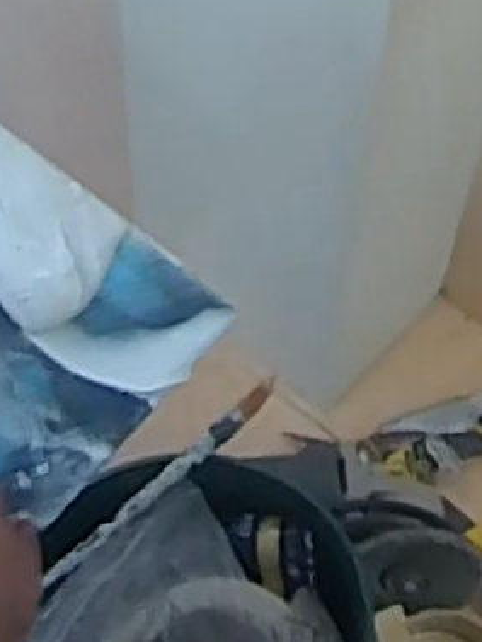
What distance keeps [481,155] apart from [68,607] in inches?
16.08

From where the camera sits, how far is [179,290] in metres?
0.42

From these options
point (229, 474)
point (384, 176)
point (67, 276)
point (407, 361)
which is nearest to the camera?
point (67, 276)

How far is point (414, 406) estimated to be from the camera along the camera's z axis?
87.7cm

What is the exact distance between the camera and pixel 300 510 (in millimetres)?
610

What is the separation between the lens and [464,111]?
2.405ft

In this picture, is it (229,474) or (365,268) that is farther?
(365,268)

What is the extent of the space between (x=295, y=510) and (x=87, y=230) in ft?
0.84

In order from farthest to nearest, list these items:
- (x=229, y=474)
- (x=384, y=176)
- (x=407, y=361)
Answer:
(x=407, y=361), (x=384, y=176), (x=229, y=474)

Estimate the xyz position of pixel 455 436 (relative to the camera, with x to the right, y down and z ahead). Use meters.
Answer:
(0.147, 0.078, 0.809)

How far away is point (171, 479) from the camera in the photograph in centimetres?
59.4

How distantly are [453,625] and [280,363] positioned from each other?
0.20 metres

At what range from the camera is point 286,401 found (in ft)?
2.75

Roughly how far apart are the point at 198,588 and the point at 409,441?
269 millimetres

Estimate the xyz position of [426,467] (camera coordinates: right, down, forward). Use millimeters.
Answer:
(125, 97, 801)

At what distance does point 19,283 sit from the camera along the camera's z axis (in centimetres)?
39.7

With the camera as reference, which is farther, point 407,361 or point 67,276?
point 407,361

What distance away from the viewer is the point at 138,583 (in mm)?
578

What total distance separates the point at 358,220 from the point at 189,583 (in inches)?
9.56

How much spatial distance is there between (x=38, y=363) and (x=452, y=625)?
0.43m

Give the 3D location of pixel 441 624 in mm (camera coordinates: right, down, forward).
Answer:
(124, 184, 745)

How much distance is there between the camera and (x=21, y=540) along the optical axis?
1.322 ft
